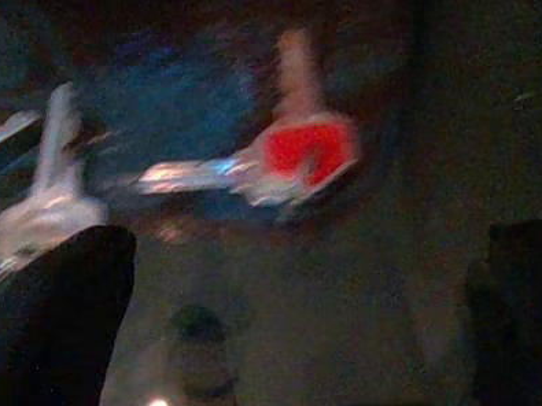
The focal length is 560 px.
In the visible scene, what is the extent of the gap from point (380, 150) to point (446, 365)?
0.049 m

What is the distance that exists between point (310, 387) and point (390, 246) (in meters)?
0.034

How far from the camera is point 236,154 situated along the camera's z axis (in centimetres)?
13.3

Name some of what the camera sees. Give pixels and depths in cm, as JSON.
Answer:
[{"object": "seemingly red-capped keys", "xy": [290, 151], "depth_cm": 13.0}]

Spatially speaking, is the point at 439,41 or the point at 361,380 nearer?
the point at 361,380

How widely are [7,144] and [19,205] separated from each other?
0.062 ft

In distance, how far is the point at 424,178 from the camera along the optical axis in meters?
0.124

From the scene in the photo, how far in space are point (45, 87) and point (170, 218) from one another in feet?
0.178

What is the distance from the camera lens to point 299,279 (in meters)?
0.121

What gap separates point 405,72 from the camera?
0.134 meters

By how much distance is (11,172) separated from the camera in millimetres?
137

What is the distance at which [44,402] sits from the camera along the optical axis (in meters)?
0.067

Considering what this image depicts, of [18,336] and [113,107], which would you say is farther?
[113,107]

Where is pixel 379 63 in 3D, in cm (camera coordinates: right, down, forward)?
(2.6, -3.4, 13.5)

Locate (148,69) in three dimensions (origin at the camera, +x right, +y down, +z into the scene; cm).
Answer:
(-3.2, -3.6, 14.7)

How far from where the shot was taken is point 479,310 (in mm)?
106

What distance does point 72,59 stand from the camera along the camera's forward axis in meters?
0.152

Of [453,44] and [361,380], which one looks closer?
[361,380]
